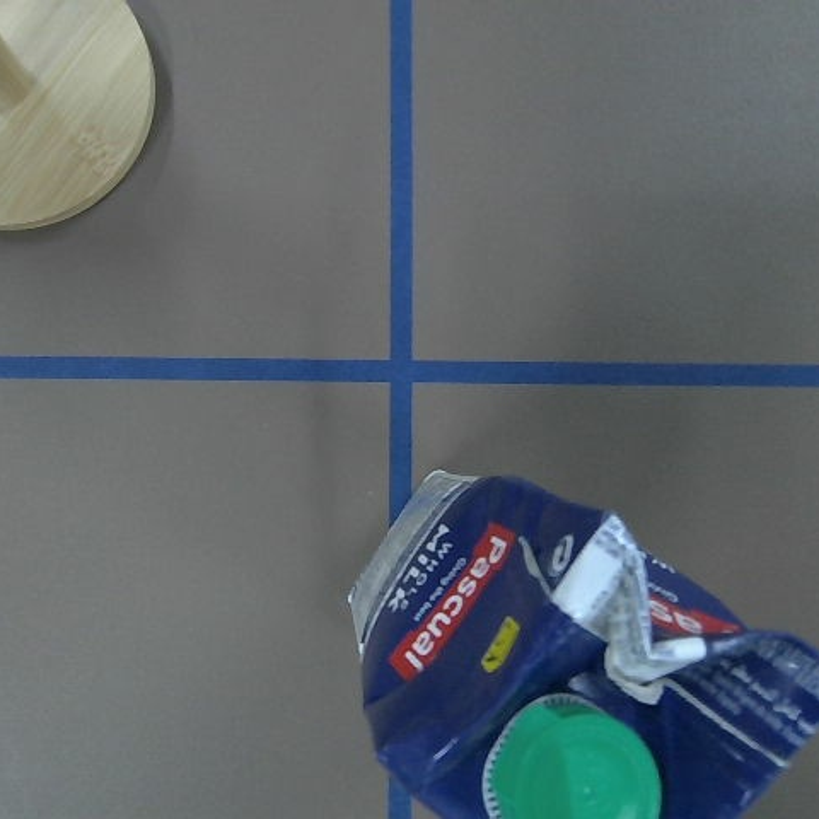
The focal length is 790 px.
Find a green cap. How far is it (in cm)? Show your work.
Location: (575, 770)
Opposite edges: (488, 755), (652, 755)
Size in pixels = 652 − 488 = 164 px
True size ≈ 3.1 cm
Distance = focal length × true size ÷ size in pixels = 790 × 3.1 ÷ 164 = 14.9 cm
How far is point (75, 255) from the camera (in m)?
0.35
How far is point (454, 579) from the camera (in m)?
0.21
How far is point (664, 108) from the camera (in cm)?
35.5
